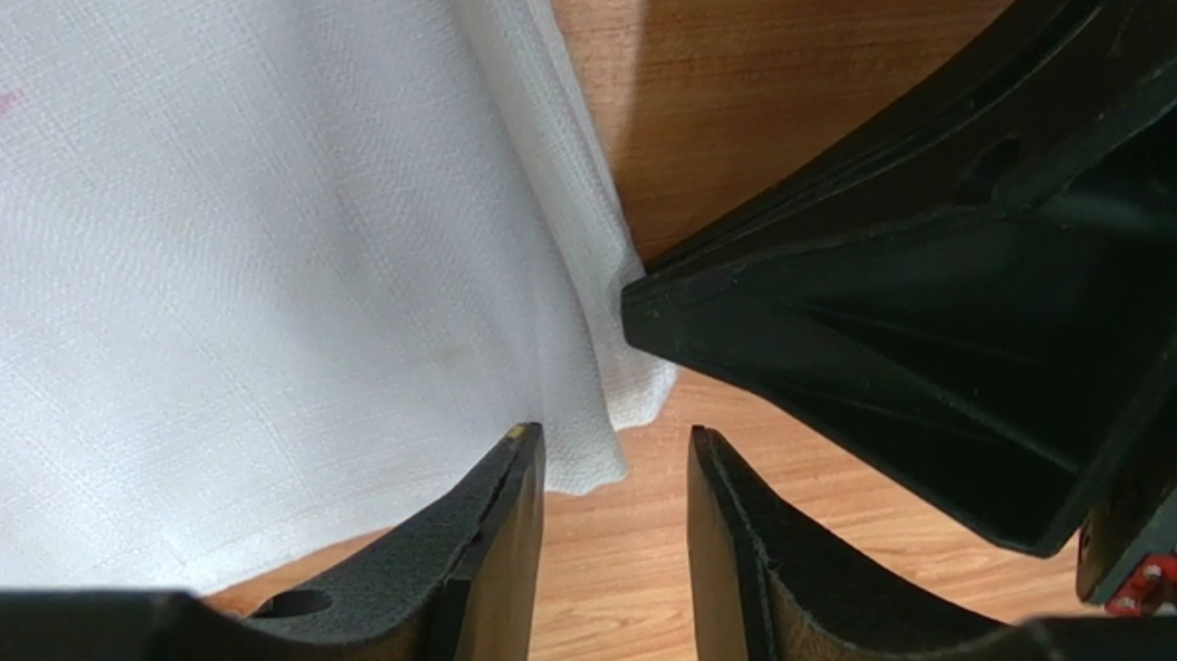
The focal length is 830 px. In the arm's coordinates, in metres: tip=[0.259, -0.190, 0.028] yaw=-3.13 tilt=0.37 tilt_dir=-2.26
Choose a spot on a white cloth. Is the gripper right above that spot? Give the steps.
White cloth: at (212, 258)
Going straight down, the gripper lands at: (588, 368)
Error right in the image ≈ -0.064 m
Error up in the image ≈ 0.032 m
Image right, in the arm's axes = (cos(yaw), sin(yaw)) = (cos(-3.13), sin(-3.13)) = (-1.000, -0.012)
Image up, in the arm's axes = (-sin(yaw), cos(yaw)) = (0.012, -1.000)
Move = error right · image right + error up · image up = -0.064 · (-1.000, -0.012) + 0.032 · (0.012, -1.000) = (0.064, -0.031) m
New position = tip + move = (0.259, -0.190) + (0.064, -0.031) = (0.323, -0.221) m
Length of the move = √(0.064² + (-0.031)²) = 0.071 m
Lined up (within 0.02 m)? 0.071 ≥ 0.02, so no
